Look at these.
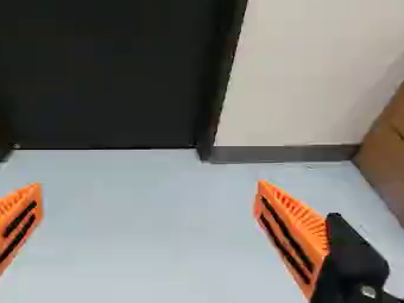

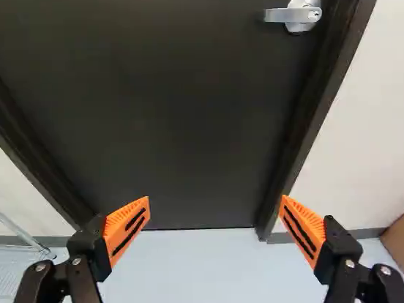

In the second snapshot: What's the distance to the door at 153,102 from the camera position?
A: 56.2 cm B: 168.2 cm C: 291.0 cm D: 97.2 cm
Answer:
A
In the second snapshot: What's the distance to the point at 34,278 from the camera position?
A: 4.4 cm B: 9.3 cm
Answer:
B
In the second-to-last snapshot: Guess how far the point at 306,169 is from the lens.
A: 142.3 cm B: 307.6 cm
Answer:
A
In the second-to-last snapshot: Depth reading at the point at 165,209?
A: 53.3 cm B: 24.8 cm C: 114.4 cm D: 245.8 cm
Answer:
C
